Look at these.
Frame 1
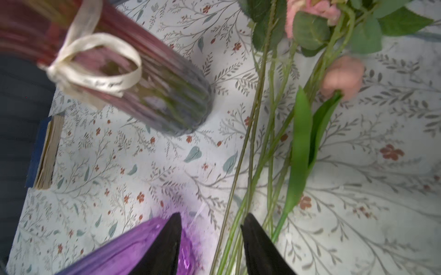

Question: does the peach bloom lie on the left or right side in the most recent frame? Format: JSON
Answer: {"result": "right"}

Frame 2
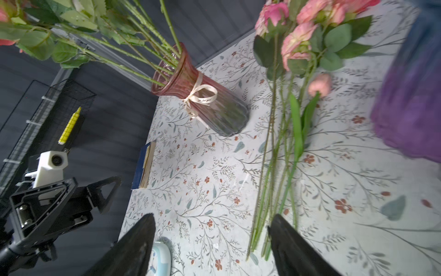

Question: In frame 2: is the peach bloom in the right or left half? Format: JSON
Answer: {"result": "right"}

